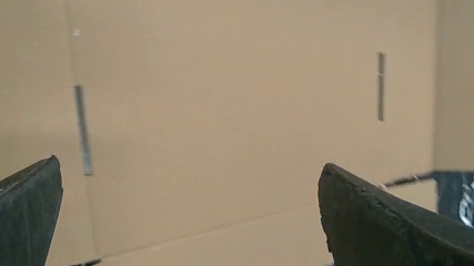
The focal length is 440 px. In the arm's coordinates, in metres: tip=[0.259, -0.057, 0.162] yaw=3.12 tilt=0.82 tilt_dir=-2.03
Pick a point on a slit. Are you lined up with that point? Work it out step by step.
Slit: at (79, 89)
Spot straight below the gripper: (95, 115)
Gap right in the image: about -0.009 m
Gap up in the image: about 0.018 m
Image right, in the arm's axes = (cos(yaw), sin(yaw)) = (cos(3.12), sin(3.12)) = (-1.000, 0.022)
Image up, in the arm's axes = (-sin(yaw), cos(yaw)) = (-0.022, -1.000)
Move = gap right * image right + gap up * image up = -0.009 * (-1.000, 0.022) + 0.018 * (-0.022, -1.000) = (0.009, -0.018) m
Target = tip + move = (0.259, -0.057) + (0.009, -0.018) = (0.268, -0.075) m
Distance to move = sqrt(0.009^2 + (-0.018)^2) = 0.02012 m
Lined up (within 0.02 m)? 0.02012 >= 0.02, so no
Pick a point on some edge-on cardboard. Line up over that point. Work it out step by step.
Edge-on cardboard: at (239, 47)
Spot straight below the gripper: (95, 115)
Gap right in the image: about 0.105 m
Gap up in the image: about 0.045 m
Image right, in the arm's axes = (cos(yaw), sin(yaw)) = (cos(3.12), sin(3.12)) = (-1.000, 0.022)
Image up, in the arm's axes = (-sin(yaw), cos(yaw)) = (-0.022, -1.000)
Move = gap right * image right + gap up * image up = 0.105 * (-1.000, 0.022) + 0.045 * (-0.022, -1.000) = (-0.106, -0.043) m
Target = tip + move = (0.259, -0.057) + (-0.106, -0.043) = (0.153, -0.100) m
Distance to move = sqrt((-0.106)^2 + (-0.043)^2) = 0.114 m
Lined up already (within 0.02 m)? 0.114 >= 0.02, so no
